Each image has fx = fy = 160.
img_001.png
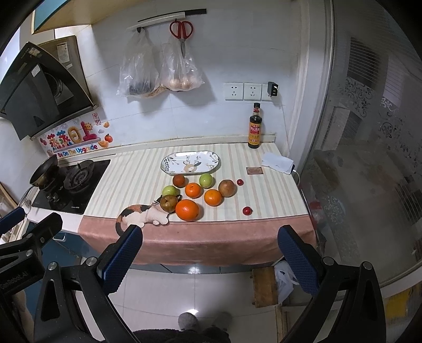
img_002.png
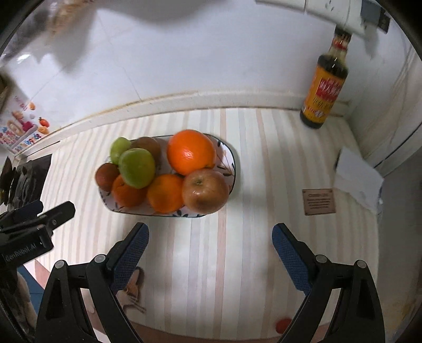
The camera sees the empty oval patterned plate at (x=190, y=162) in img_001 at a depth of 0.771 m.
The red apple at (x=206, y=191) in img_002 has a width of 0.061 m.
